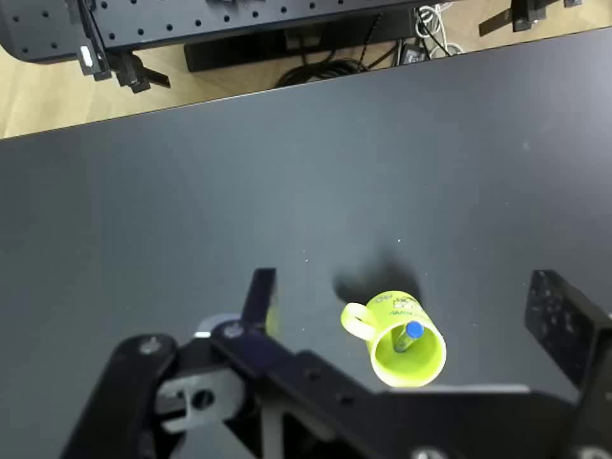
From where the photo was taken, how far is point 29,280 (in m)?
0.594

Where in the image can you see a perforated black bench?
(226, 22)

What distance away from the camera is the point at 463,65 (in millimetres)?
551

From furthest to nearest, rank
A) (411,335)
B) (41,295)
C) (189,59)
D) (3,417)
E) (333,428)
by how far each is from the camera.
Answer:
(189,59), (3,417), (41,295), (411,335), (333,428)

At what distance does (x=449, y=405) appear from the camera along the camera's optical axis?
0.092 meters

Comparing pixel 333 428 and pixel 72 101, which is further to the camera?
pixel 72 101

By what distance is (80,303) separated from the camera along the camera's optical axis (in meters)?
0.604

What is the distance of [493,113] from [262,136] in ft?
0.924

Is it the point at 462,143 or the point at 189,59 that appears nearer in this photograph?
the point at 462,143

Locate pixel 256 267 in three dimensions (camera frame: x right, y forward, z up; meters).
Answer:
(-0.063, 0.601, -0.049)

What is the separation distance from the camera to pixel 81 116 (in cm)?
140.8

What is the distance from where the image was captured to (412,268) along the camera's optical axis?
610 mm

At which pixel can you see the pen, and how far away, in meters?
(414, 330), 0.505 meters

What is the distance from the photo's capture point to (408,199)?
58.7 cm

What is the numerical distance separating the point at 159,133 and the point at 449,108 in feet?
1.140

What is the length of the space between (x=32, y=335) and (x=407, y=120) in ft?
1.795

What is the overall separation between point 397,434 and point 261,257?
0.530 meters

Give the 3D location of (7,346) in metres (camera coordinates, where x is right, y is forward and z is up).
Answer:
(-0.385, 0.615, -0.151)

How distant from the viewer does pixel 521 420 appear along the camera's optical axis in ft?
0.286
